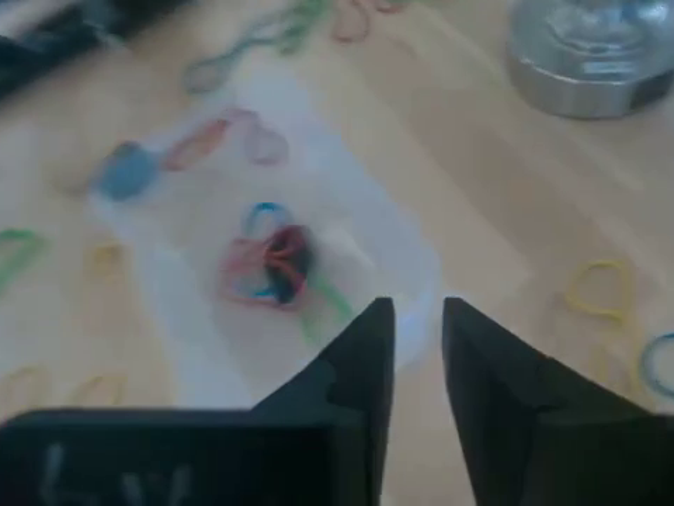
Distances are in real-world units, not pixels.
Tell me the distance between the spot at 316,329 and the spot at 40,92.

42.2 centimeters

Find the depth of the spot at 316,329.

28.7 centimeters

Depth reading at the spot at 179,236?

35.3 centimeters

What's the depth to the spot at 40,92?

49.7 centimeters

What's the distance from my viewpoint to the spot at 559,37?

29.7 centimeters

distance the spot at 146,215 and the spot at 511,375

35.4 centimeters

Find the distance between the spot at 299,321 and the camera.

29.3 centimeters

